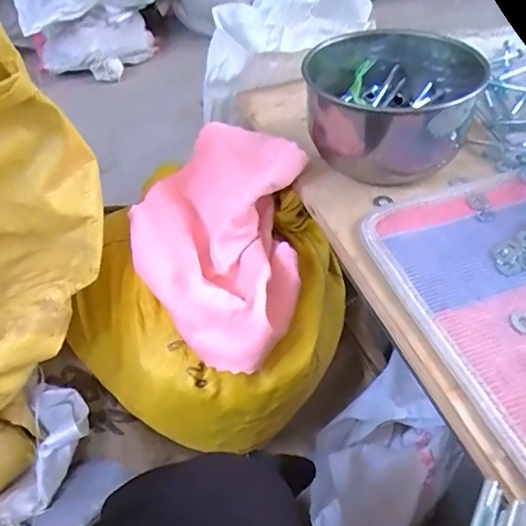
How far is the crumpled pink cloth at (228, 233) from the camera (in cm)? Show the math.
Opposite edges: (217, 123), (217, 370)
Real size ≈ 24.4 cm
Size in the image = 370 − 123 = 247 px
Focal length ≈ 520 px
Depth = focal length × real size / size in the image = 520 × 24.4 / 247 = 51.4 cm
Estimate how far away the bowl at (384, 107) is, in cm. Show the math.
Opposite edges: (302, 75), (490, 75)
Real size ≈ 19.1 cm
Size in the image = 490 − 302 = 188 px
Depth = focal length × real size / size in the image = 520 × 19.1 / 188 = 52.8 cm
